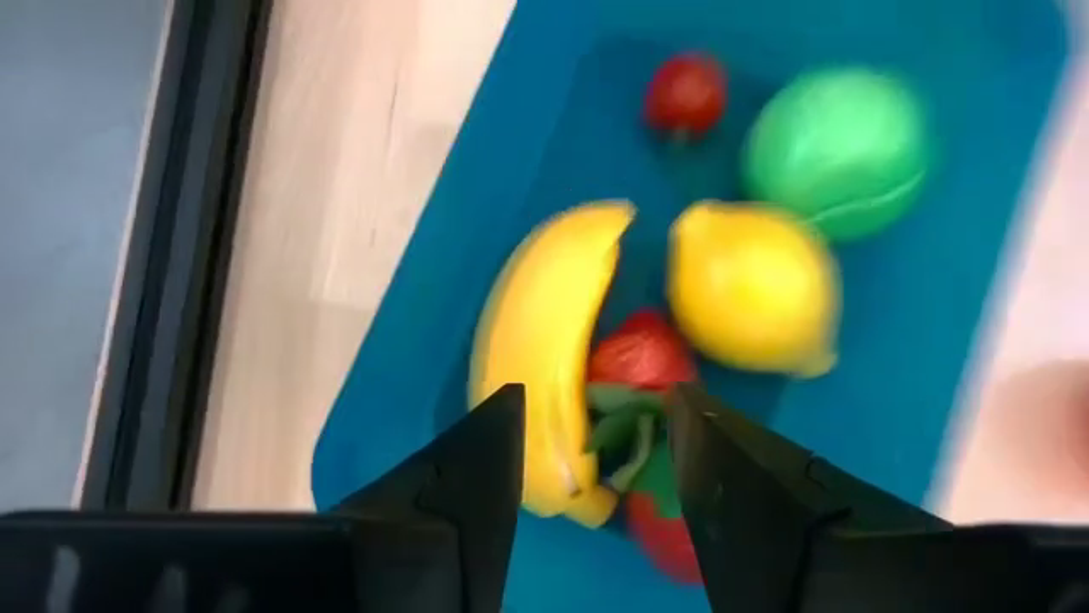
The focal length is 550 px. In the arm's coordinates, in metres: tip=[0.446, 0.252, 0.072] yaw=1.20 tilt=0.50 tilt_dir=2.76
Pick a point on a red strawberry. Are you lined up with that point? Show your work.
Red strawberry: at (640, 358)
Where the gripper would land: (588, 405)
Offset right in the image ≈ 0.014 m
Offset up in the image ≈ 0.013 m
Image right, in the arm's axes = (cos(yaw), sin(yaw)) = (cos(1.20), sin(1.20)) = (0.362, 0.932)
Image up, in the arm's axes = (-sin(yaw), cos(yaw)) = (-0.932, 0.362)
Move = offset right · image right + offset up · image up = 0.014 · (0.362, 0.932) + 0.013 · (-0.932, 0.362) = (-0.007, 0.018) m
New position = tip + move = (0.446, 0.252) + (-0.007, 0.018) = (0.439, 0.270) m
Distance to move = √((-0.007)² + 0.018²) = 0.019 m
Lined up (within 0.02 m)? 0.019 < 0.02, so yes
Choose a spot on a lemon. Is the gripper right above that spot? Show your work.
Lemon: at (754, 273)
Where the gripper would land: (588, 405)
Offset right in the image ≈ 0.044 m
Offset up in the image ≈ 0.034 m
Image right, in the arm's axes = (cos(yaw), sin(yaw)) = (cos(1.20), sin(1.20)) = (0.362, 0.932)
Image up, in the arm's axes = (-sin(yaw), cos(yaw)) = (-0.932, 0.362)
Move = offset right · image right + offset up · image up = 0.044 · (0.362, 0.932) + 0.034 · (-0.932, 0.362) = (-0.016, 0.053) m
New position = tip + move = (0.446, 0.252) + (-0.016, 0.053) = (0.430, 0.305) m
Distance to move = √((-0.016)² + 0.053²) = 0.055 m
Lined up (within 0.02 m)? 0.055 ≥ 0.02, so no
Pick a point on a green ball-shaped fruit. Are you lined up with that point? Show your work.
Green ball-shaped fruit: at (838, 152)
Where the gripper would land: (588, 405)
Offset right in the image ≈ 0.067 m
Offset up in the image ≈ 0.066 m
Image right, in the arm's axes = (cos(yaw), sin(yaw)) = (cos(1.20), sin(1.20)) = (0.362, 0.932)
Image up, in the arm's axes = (-sin(yaw), cos(yaw)) = (-0.932, 0.362)
Move = offset right · image right + offset up · image up = 0.067 · (0.362, 0.932) + 0.066 · (-0.932, 0.362) = (-0.037, 0.086) m
New position = tip + move = (0.446, 0.252) + (-0.037, 0.086) = (0.409, 0.338) m
Distance to move = √((-0.037)² + 0.086²) = 0.094 m
Lined up (within 0.02 m)? 0.094 ≥ 0.02, so no
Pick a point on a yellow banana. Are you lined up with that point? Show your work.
Yellow banana: at (535, 326)
Where the gripper would land: (588, 405)
Offset right in the image ≈ -0.014 m
Offset up in the image ≈ 0.021 m
Image right, in the arm's axes = (cos(yaw), sin(yaw)) = (cos(1.20), sin(1.20)) = (0.362, 0.932)
Image up, in the arm's axes = (-sin(yaw), cos(yaw)) = (-0.932, 0.362)
Move = offset right · image right + offset up · image up = -0.014 · (0.362, 0.932) + 0.021 · (-0.932, 0.362) = (-0.025, -0.005) m
New position = tip + move = (0.446, 0.252) + (-0.025, -0.005) = (0.421, 0.247) m
Distance to move = √((-0.025)² + (-0.005)²) = 0.025 m
Lined up (within 0.02 m)? 0.025 ≥ 0.02, so no
